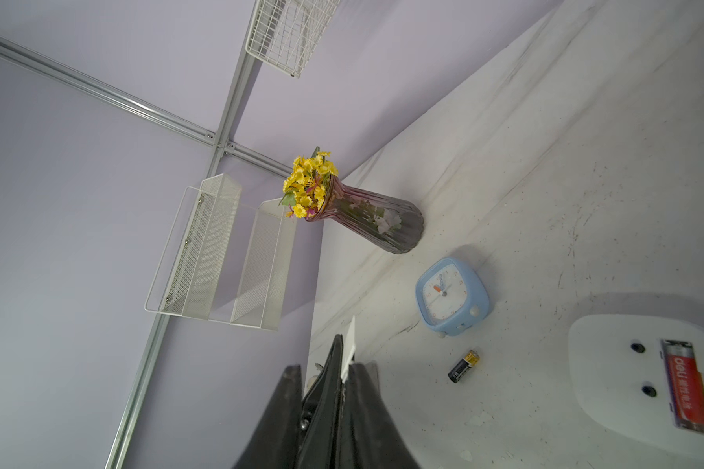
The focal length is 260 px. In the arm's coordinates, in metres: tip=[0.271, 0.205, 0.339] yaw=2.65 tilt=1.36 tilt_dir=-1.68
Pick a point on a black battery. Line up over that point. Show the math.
Black battery: pixel (465, 365)
Spot straight below the gripper: (663, 423)
Offset right in the picture ≈ -0.152 m
Offset up in the picture ≈ 0.067 m
Picture right, in the arm's axes = (cos(yaw), sin(yaw)) = (cos(2.65), sin(2.65)) = (-0.882, 0.472)
Picture up, in the arm's axes = (-sin(yaw), cos(yaw)) = (-0.472, -0.882)
Move = offset right × picture right + offset up × picture up = -0.152 × (-0.882, 0.472) + 0.067 × (-0.472, -0.882) = (0.102, -0.131) m
Target = tip + move = (0.271, 0.205) + (0.102, -0.131) = (0.373, 0.074) m
Length of the move = √(0.102² + (-0.131)²) = 0.166 m
Lined up before the move (within 0.02 m)? 0.166 ≥ 0.02, so no
